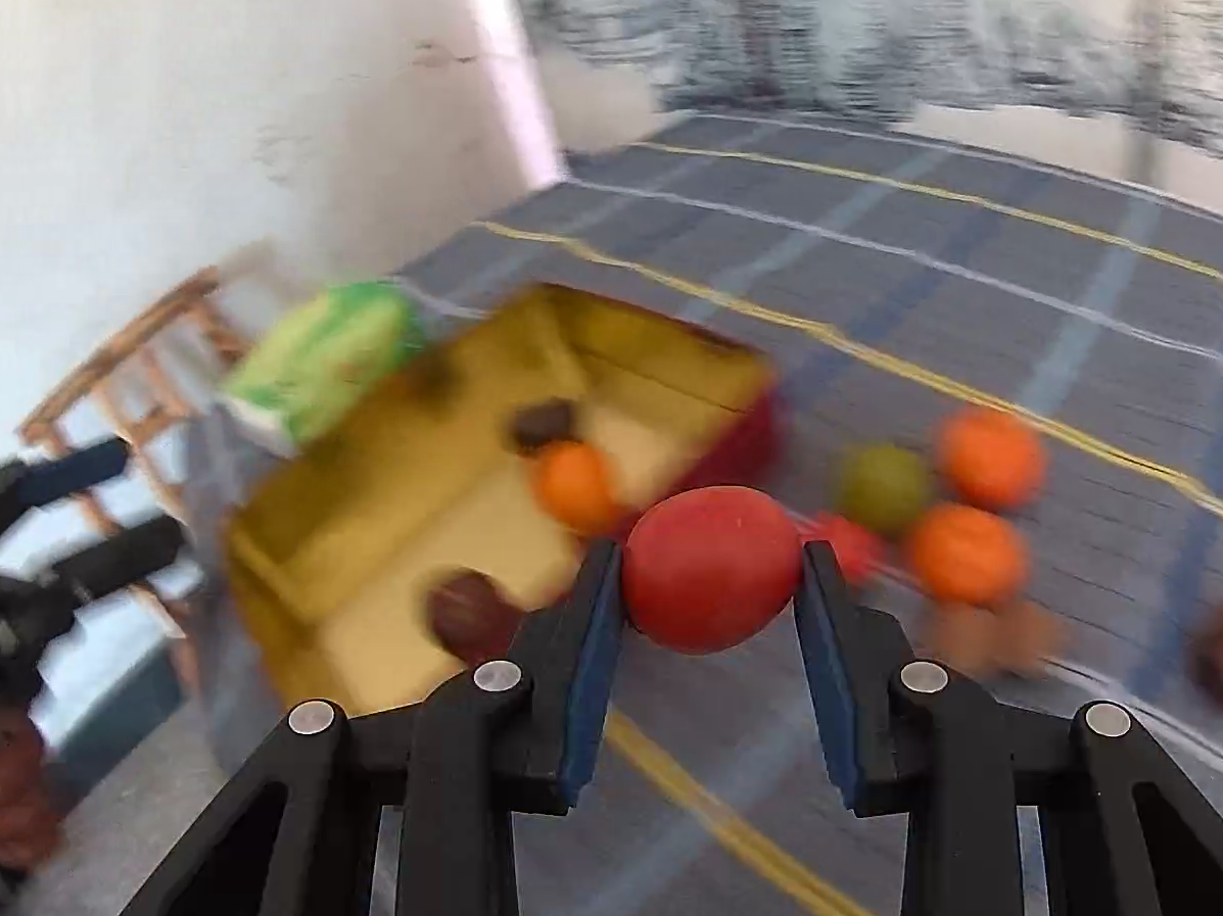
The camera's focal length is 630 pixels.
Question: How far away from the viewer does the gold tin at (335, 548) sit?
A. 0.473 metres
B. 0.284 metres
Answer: B.

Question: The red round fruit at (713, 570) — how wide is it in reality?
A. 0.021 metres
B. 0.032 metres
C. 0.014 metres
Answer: B.

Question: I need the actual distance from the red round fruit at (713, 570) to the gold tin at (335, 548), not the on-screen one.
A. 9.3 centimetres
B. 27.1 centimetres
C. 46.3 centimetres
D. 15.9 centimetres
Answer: B.

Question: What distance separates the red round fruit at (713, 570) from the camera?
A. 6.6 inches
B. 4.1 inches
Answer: B.

